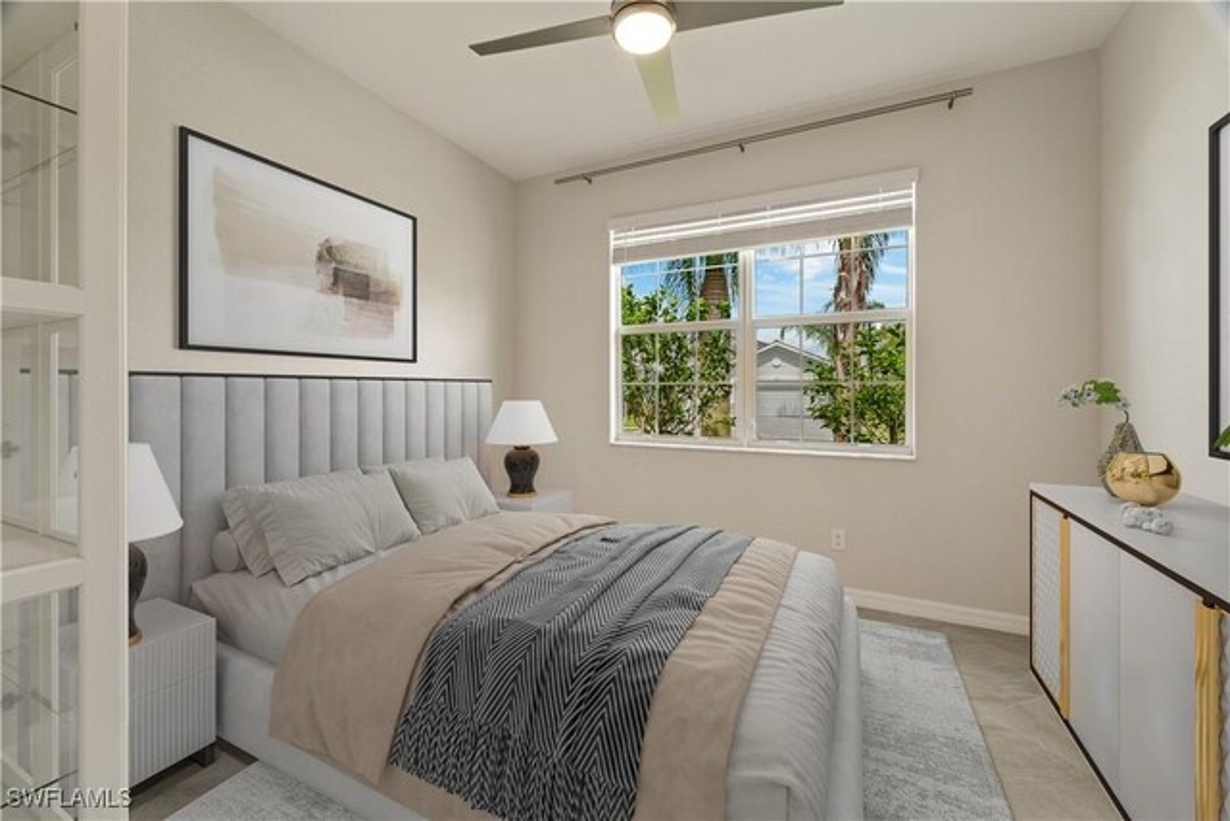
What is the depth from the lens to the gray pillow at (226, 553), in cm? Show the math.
Edges: (228, 529), (228, 573)
Real span across the view ≈ 16.5 cm
Span in the image = 573 - 529 = 44 px
Focal length ≈ 560 px
Depth = focal length * real span / span in the image = 560 * 16.5 / 44 = 210.0 cm
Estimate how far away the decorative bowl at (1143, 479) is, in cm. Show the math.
Edges: (1105, 479), (1181, 479)
Real span across the view ≈ 24.2 cm
Span in the image = 1181 - 1105 = 76 px
Depth = focal length * real span / span in the image = 560 * 24.2 / 76 = 178.3 cm
